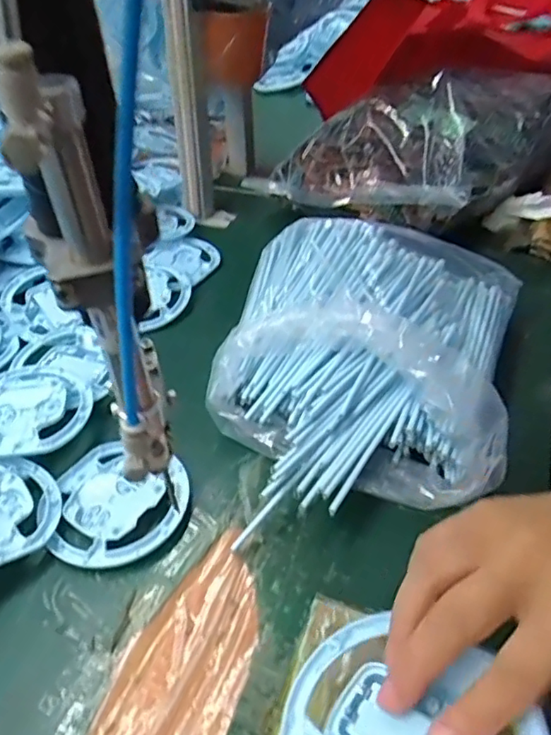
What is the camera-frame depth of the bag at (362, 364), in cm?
44.5
